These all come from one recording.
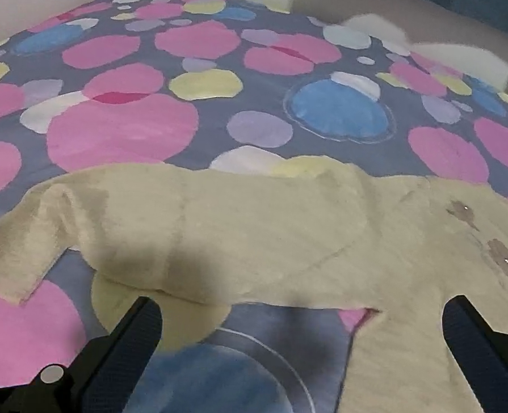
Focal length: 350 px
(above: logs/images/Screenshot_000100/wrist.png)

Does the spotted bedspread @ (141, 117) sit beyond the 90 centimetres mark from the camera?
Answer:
nope
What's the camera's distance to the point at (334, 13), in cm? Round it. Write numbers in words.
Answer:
seventy-two centimetres
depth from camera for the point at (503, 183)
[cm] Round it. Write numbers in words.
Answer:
forty centimetres
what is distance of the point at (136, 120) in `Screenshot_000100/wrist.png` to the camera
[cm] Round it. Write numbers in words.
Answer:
thirty-seven centimetres
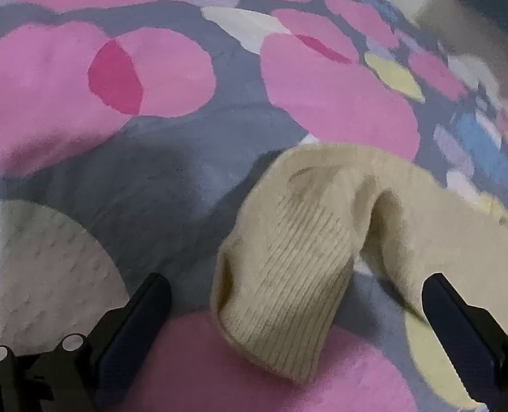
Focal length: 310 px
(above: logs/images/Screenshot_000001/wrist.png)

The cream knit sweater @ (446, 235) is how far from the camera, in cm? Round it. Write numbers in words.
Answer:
eighteen centimetres
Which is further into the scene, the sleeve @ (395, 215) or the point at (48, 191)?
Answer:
the sleeve @ (395, 215)
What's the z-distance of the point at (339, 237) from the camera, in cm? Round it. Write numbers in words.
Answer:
fourteen centimetres
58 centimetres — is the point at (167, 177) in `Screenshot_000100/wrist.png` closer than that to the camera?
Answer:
yep
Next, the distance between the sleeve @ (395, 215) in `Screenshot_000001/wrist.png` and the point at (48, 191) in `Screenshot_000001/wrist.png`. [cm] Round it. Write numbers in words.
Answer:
sixteen centimetres
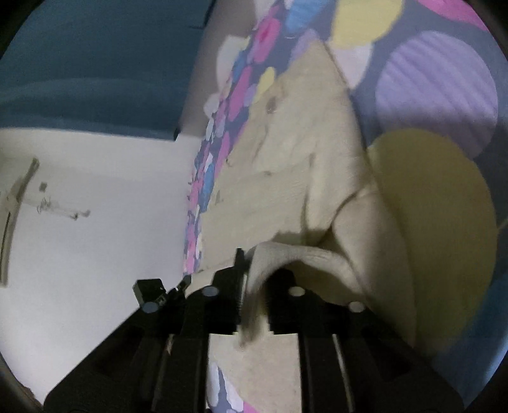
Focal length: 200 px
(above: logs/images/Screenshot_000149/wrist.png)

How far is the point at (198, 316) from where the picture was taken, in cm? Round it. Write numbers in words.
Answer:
six centimetres
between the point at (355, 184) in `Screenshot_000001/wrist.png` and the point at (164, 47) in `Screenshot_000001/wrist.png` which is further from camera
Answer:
the point at (164, 47) in `Screenshot_000001/wrist.png`
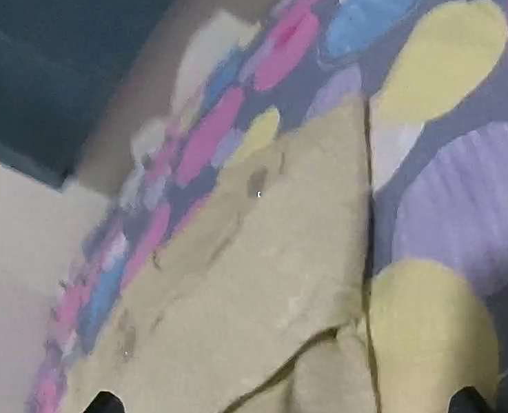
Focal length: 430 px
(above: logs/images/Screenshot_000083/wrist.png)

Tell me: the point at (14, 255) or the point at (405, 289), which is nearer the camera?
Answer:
the point at (405, 289)
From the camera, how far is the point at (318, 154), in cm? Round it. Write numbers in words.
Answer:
twenty-seven centimetres
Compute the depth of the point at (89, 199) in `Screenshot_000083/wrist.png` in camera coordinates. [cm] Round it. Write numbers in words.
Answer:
one hundred eight centimetres
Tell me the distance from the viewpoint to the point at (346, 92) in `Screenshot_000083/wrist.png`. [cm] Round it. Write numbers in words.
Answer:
thirty centimetres
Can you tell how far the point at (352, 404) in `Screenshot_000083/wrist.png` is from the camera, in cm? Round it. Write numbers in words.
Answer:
thirteen centimetres
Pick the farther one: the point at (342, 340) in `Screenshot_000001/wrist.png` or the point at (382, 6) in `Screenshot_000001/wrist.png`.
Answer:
the point at (382, 6) in `Screenshot_000001/wrist.png`
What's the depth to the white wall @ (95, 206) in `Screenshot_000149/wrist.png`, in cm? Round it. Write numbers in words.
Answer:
one hundred nine centimetres
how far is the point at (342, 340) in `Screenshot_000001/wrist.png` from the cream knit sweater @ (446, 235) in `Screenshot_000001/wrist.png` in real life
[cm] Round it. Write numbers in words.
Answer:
twelve centimetres
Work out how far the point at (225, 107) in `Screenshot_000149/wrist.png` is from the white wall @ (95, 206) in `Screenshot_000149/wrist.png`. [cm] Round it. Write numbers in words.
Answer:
one hundred twenty-four centimetres
